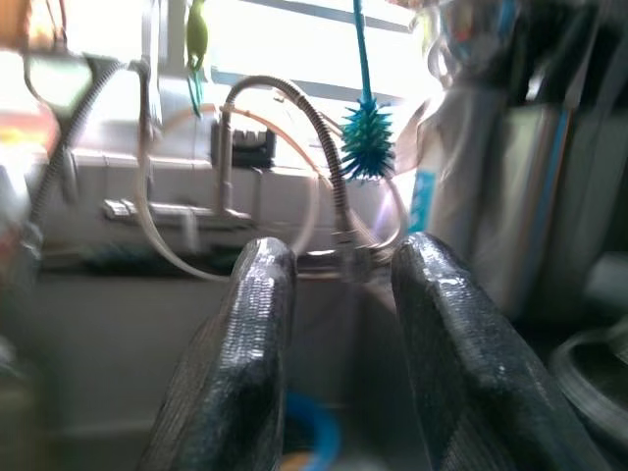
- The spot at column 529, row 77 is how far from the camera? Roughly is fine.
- 43 centimeters.
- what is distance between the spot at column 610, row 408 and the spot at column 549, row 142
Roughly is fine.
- 25 centimeters.
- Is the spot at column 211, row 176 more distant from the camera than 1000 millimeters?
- No.
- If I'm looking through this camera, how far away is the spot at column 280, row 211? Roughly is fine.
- 54 centimeters.
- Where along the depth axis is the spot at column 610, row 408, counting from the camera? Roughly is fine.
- 28 centimeters.
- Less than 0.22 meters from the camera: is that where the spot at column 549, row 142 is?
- No.
